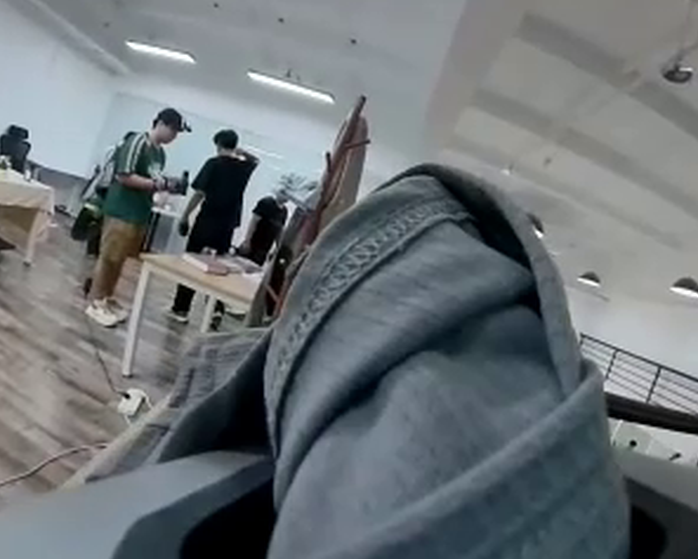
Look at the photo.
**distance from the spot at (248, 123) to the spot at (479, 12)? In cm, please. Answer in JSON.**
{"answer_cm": 488}

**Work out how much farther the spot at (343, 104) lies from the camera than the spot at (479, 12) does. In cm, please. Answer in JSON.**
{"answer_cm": 426}

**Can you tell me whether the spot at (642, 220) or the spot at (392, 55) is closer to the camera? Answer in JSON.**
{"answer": "spot at (392, 55)"}

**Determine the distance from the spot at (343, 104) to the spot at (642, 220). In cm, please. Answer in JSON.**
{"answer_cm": 566}

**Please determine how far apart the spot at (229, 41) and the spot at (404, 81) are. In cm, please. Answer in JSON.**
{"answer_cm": 279}

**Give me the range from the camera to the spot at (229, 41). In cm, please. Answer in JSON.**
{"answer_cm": 485}

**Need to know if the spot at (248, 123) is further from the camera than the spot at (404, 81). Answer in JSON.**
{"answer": true}

